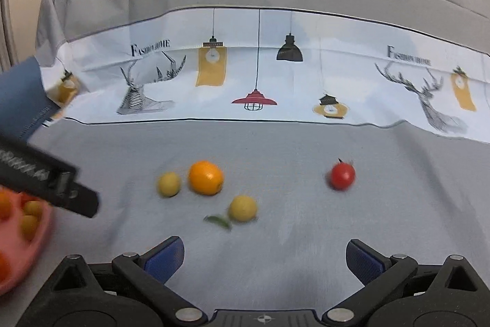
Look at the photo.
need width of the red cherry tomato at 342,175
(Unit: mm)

about 31 millimetres

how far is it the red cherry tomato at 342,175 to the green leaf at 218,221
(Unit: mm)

about 147 millimetres

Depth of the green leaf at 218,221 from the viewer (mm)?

about 255 millimetres

